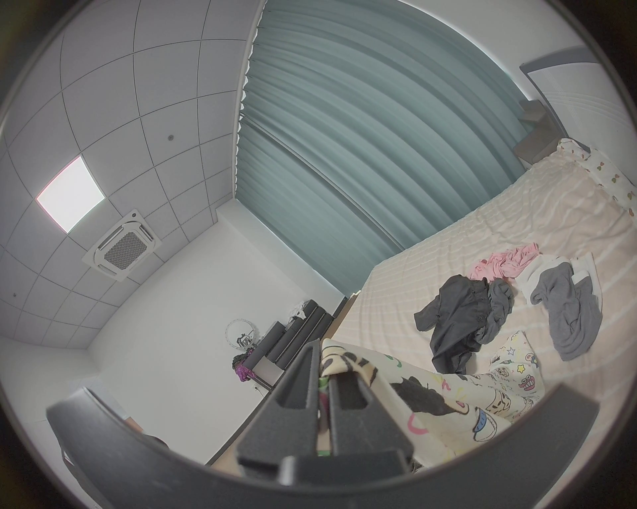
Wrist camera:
What is the distance between the camera and the surface at (x=241, y=140)? 2.03 metres
Judging from the image, how far is the surface at (x=345, y=308) from the surface at (x=350, y=180)? 2.15 metres
Using depth, how far is the surface at (x=359, y=259) from the surface at (x=182, y=330)? 3.08 metres
Tell me whether the surface at (x=345, y=308) is closer to the camera than the surface at (x=350, y=180). no
Is the gap between the camera and the surface at (x=359, y=259) smaller than 4 metres? yes
